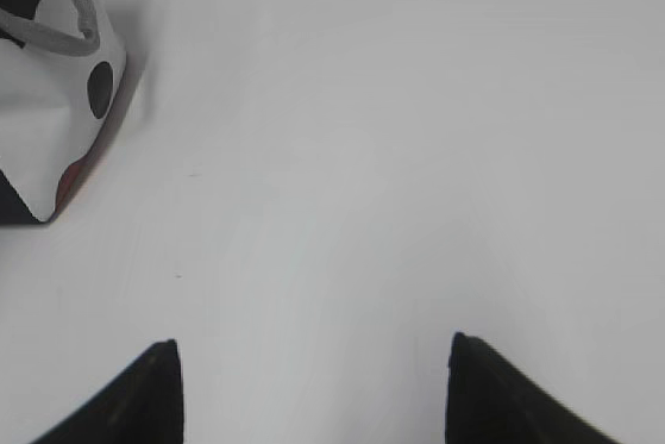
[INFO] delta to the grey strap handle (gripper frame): 178mm left; 48mm up; 318mm forward
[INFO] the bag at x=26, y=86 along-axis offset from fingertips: 333mm
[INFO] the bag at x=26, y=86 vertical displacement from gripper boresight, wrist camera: 12mm up
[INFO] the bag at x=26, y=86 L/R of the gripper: Left
